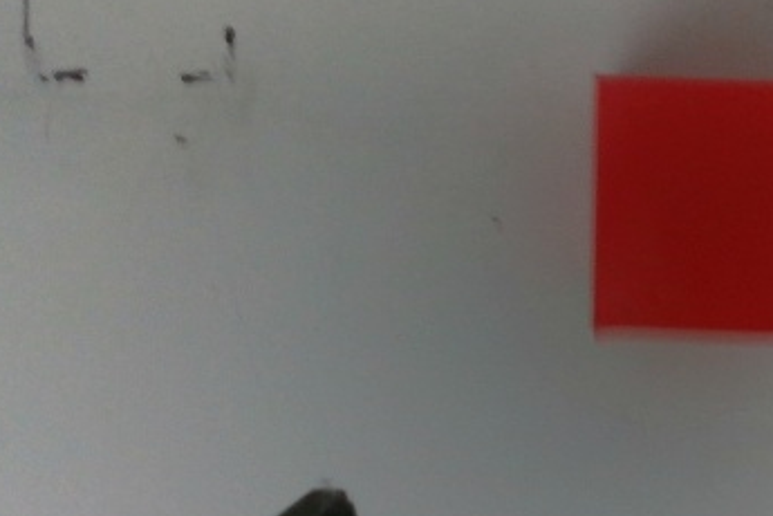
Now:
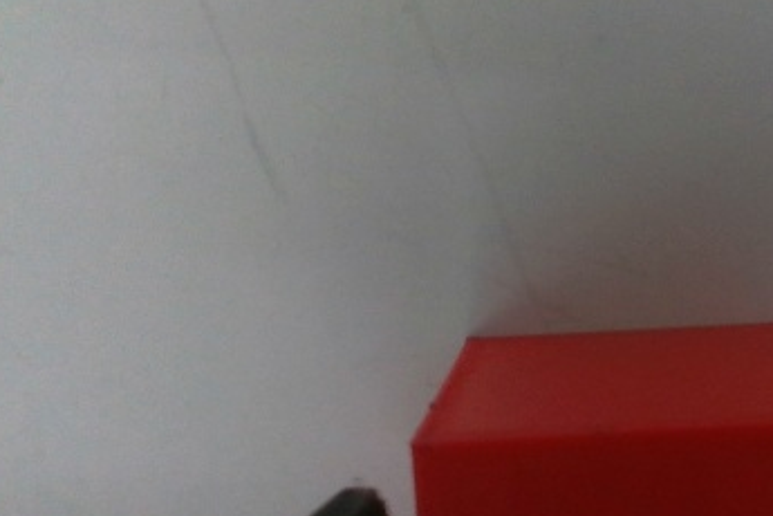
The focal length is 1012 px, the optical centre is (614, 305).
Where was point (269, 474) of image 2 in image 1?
out of view
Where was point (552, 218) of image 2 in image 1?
out of view
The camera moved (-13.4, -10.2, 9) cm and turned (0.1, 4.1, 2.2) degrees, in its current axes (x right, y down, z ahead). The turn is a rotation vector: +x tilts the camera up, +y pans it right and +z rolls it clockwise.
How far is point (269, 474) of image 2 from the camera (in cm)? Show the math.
Same point in image 1: out of view, so can't triangulate
Depth ≈ 14.1 cm
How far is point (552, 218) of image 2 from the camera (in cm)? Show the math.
Same point in image 1: out of view, so can't triangulate
Depth ≈ 13.7 cm
